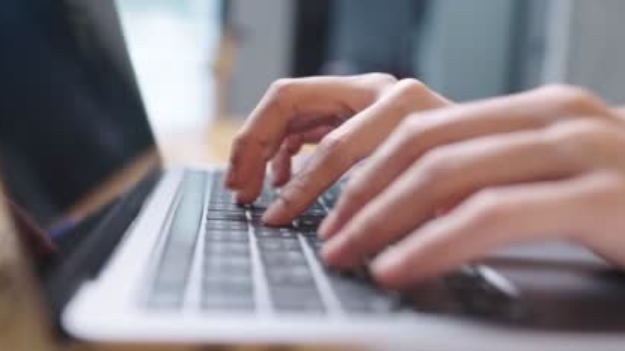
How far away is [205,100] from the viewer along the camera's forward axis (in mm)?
3449

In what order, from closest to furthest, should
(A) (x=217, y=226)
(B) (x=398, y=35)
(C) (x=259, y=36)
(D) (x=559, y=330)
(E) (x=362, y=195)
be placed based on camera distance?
(D) (x=559, y=330), (E) (x=362, y=195), (A) (x=217, y=226), (C) (x=259, y=36), (B) (x=398, y=35)

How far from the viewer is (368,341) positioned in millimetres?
222

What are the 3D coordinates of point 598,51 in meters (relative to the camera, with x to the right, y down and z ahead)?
(0.86, -0.37, 2.05)

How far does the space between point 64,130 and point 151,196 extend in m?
0.13

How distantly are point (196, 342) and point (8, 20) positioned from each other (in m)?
0.18

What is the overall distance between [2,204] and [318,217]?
21 cm

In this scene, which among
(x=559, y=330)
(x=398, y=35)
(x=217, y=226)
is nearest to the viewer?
(x=559, y=330)

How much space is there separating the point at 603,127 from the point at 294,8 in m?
3.30

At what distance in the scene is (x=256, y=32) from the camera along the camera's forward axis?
346 centimetres

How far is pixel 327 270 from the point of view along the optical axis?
0.30 meters

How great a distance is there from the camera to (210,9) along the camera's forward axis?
3565 millimetres

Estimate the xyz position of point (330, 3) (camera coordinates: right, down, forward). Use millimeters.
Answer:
(93, -886, 3514)

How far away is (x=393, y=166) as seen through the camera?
32 cm

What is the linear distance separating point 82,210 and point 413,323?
0.18 m

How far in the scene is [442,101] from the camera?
1.38 ft

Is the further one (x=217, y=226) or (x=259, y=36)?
(x=259, y=36)

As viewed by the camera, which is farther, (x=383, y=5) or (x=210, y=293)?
(x=383, y=5)

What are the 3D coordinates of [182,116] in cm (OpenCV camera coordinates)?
(-63, -28, 331)

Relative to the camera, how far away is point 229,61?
3.30 meters

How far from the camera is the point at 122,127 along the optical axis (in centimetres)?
55

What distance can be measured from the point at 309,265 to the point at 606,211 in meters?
0.12

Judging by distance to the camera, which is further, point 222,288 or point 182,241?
point 182,241
